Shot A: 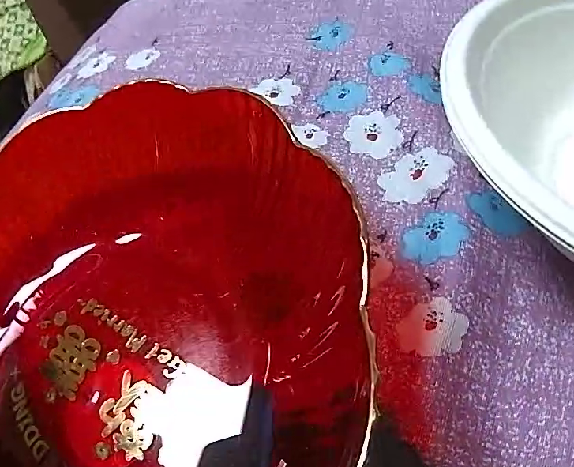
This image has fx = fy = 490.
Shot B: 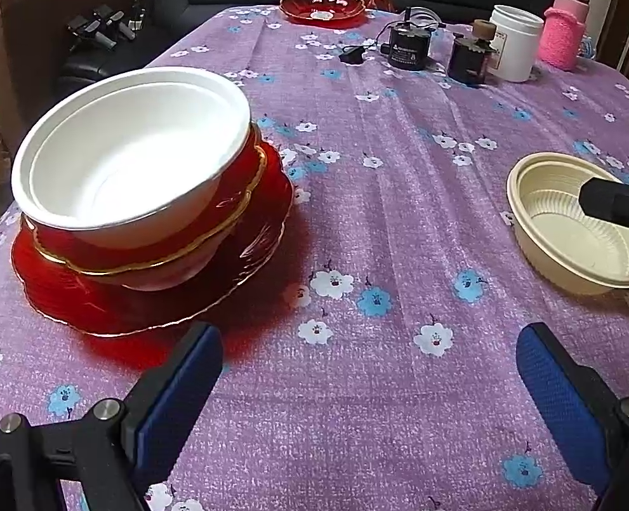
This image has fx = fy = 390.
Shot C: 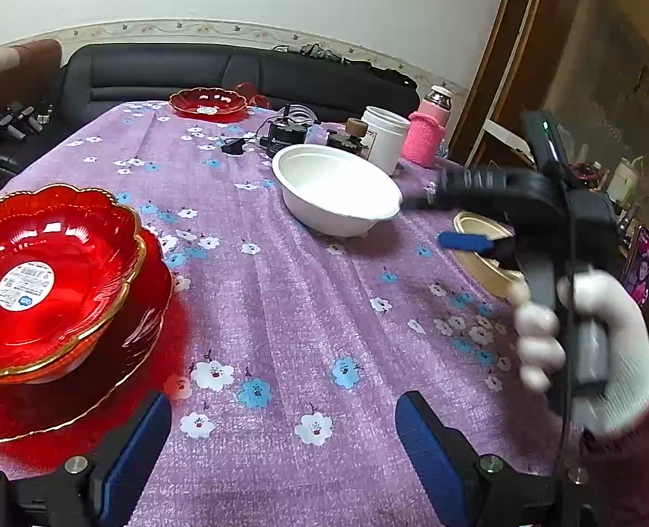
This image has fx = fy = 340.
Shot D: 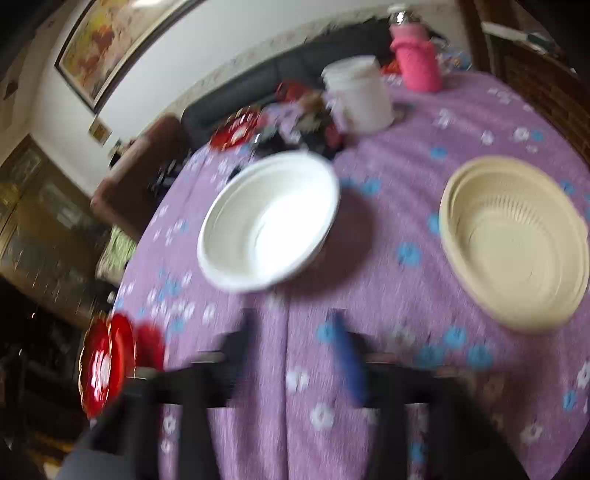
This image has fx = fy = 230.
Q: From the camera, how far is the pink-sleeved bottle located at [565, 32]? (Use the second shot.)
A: 50.8 centimeters
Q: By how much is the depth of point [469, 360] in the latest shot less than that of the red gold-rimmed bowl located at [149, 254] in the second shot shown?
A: 7.3 centimeters
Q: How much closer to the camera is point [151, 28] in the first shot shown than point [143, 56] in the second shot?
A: 95.1 centimeters
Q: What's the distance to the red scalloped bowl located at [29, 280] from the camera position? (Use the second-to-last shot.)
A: 15.3 centimeters
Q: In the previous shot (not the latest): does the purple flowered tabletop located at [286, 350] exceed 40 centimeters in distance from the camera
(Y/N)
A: N
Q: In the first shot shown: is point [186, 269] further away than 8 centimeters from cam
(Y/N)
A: Y
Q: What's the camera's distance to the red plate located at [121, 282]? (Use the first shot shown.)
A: 17.8 centimeters
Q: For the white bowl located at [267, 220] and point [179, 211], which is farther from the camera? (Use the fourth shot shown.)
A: point [179, 211]
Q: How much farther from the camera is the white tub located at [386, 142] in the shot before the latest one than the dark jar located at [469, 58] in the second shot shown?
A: 8.0 centimeters
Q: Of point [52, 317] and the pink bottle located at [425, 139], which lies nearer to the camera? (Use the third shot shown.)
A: point [52, 317]
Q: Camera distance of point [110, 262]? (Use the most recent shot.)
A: 171.7 centimeters
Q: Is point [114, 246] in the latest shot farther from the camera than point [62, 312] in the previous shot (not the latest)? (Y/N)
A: Y
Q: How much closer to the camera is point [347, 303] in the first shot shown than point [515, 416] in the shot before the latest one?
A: 12.2 centimeters
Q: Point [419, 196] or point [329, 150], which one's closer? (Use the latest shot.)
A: point [419, 196]
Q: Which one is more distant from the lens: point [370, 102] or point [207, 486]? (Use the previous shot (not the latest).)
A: point [370, 102]
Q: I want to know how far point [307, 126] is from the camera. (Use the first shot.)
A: 19.6 centimeters
